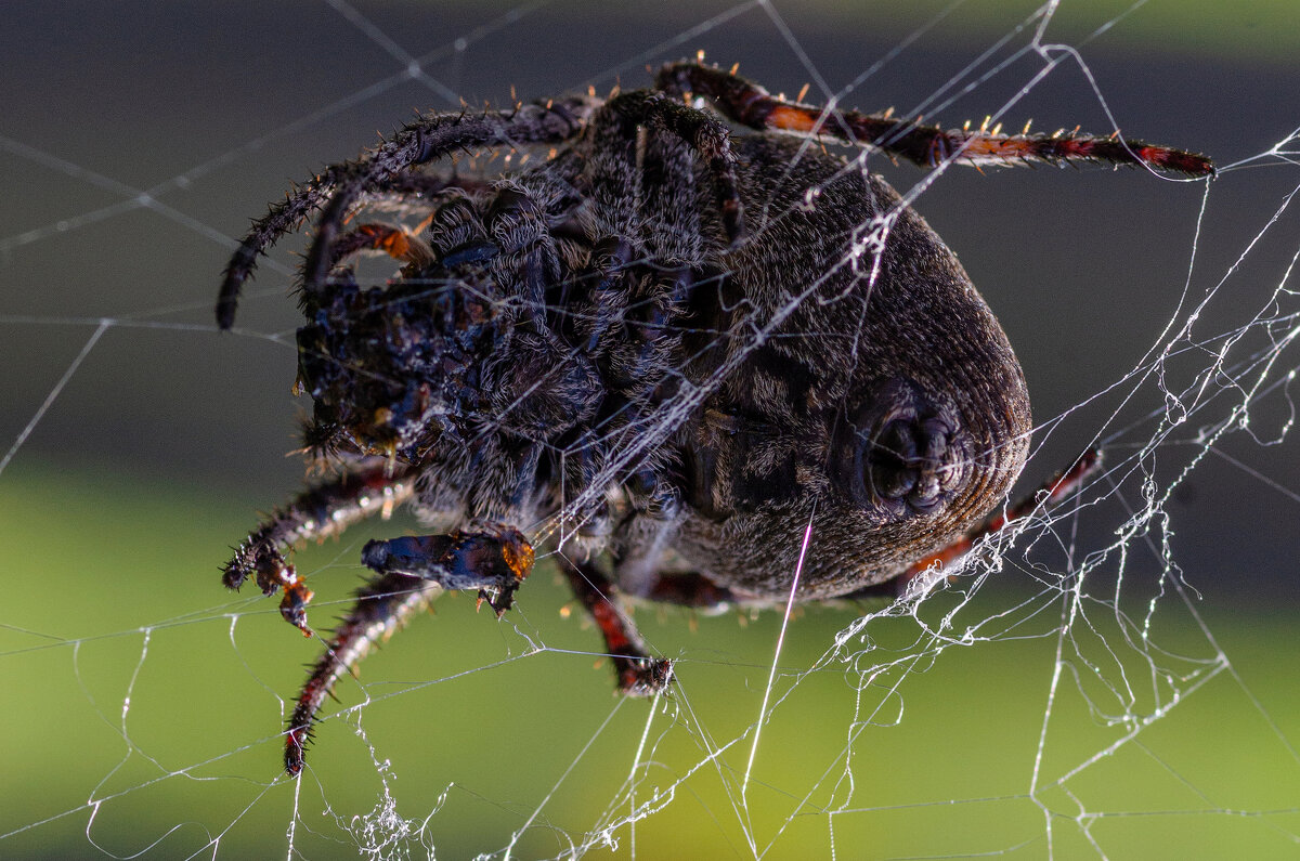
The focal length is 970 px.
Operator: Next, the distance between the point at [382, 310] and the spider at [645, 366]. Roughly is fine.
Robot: roughly 6 mm
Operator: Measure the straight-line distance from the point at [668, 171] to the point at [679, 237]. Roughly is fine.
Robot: roughly 2 mm
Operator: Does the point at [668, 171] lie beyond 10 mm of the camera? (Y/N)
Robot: Y
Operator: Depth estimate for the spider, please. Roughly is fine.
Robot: roughly 23 mm
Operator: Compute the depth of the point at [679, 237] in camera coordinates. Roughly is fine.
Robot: roughly 23 mm
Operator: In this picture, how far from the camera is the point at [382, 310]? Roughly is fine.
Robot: roughly 21 mm
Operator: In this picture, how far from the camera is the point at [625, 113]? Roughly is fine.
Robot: roughly 23 mm
